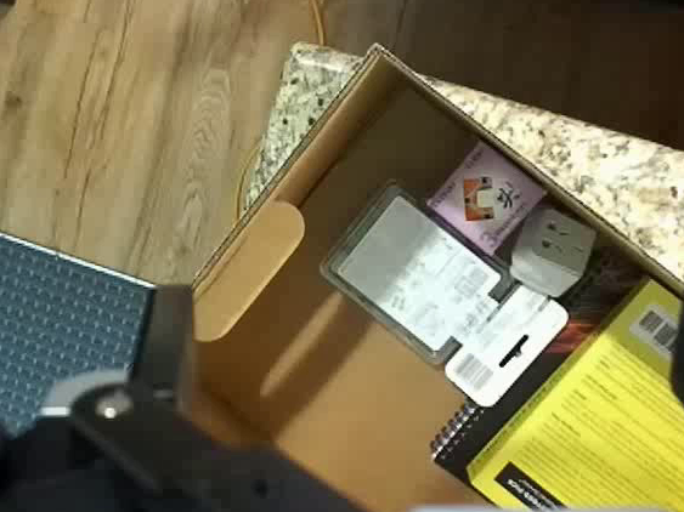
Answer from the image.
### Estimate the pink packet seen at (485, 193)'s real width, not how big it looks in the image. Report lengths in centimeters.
About 6 centimeters across.

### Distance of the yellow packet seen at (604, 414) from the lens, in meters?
Somewhere near 0.67 meters.

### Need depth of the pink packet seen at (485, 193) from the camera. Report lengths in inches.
Its depth is about 25 inches.

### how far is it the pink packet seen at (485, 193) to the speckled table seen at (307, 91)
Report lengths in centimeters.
Just about 17 centimeters.

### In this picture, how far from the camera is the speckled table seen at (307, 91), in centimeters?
I'd estimate 71 centimeters.

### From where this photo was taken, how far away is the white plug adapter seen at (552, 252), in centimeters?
The camera is 65 centimeters from the white plug adapter seen at (552, 252).

